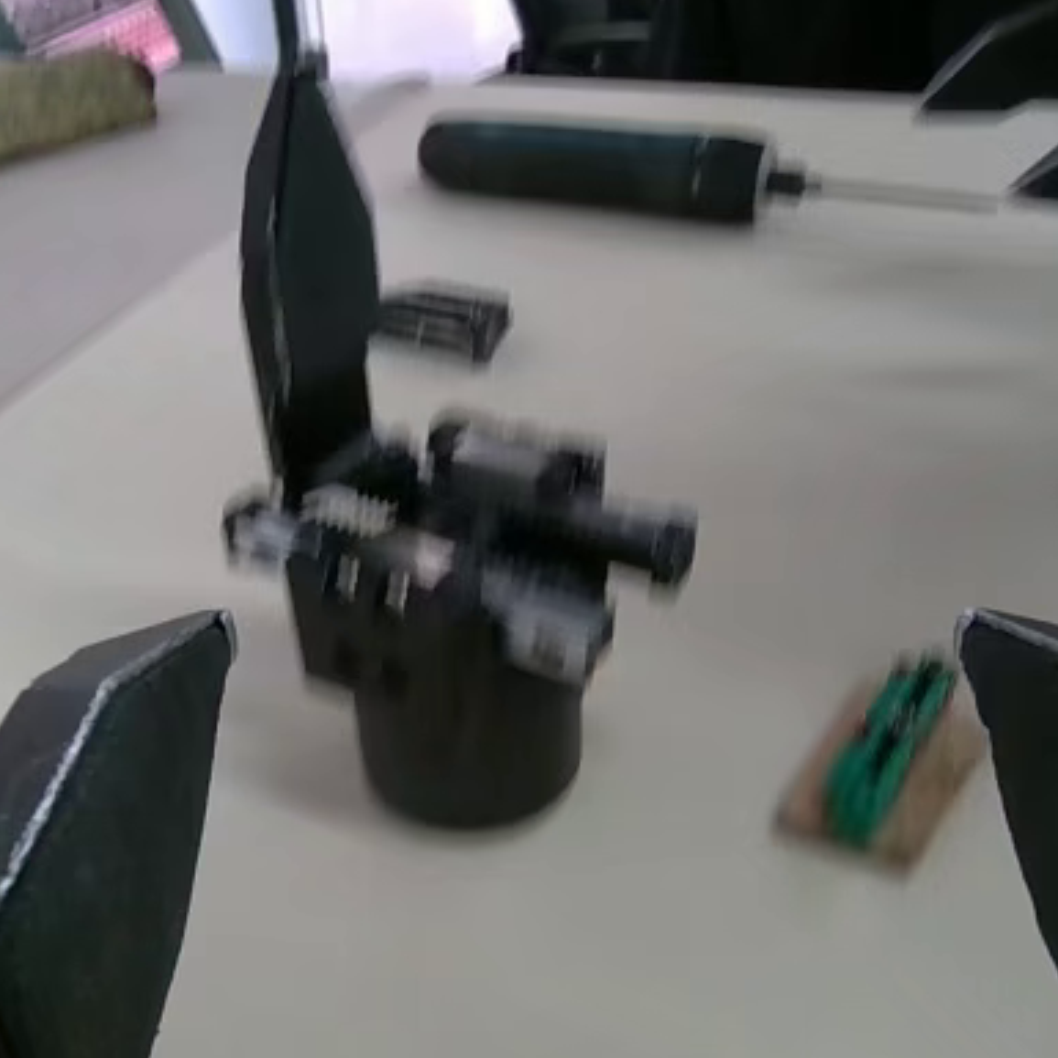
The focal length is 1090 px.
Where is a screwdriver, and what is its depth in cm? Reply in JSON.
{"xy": [663, 171], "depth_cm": 48.8}
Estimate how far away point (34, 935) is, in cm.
6.3
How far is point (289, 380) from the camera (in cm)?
18.2
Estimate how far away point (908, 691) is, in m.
0.227
